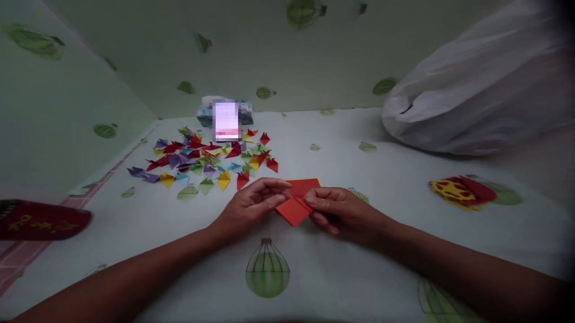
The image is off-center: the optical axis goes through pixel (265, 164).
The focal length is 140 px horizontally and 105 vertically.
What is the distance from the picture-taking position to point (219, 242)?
18.4cm

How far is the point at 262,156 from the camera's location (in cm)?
34.4

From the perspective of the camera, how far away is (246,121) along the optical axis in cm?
46.3

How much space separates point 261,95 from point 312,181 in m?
0.41

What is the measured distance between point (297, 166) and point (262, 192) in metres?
0.15

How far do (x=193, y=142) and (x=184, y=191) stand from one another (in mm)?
195

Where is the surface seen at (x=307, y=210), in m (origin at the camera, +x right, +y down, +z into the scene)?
(0.056, 0.081, 0.186)

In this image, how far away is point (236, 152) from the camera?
1.241 feet

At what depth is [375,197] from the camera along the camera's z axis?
0.27 m

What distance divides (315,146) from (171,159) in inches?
14.79

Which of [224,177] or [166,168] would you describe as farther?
[166,168]

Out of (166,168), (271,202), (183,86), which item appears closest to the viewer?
(271,202)

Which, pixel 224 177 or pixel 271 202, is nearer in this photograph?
pixel 271 202

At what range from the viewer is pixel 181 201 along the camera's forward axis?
11.46 inches

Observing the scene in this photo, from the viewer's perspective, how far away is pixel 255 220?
186 millimetres

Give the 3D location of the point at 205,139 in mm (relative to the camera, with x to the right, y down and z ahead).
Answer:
(-188, -101, 434)

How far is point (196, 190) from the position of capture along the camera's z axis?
30.6 centimetres

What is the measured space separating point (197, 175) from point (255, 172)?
141 millimetres

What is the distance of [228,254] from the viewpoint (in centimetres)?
21.8

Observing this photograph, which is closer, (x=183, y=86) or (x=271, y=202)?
(x=271, y=202)

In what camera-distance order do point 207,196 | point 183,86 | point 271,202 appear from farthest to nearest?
point 183,86 → point 207,196 → point 271,202

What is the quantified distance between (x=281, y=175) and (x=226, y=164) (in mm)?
142

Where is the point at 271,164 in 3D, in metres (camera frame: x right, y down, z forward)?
(0.014, -0.001, 0.338)
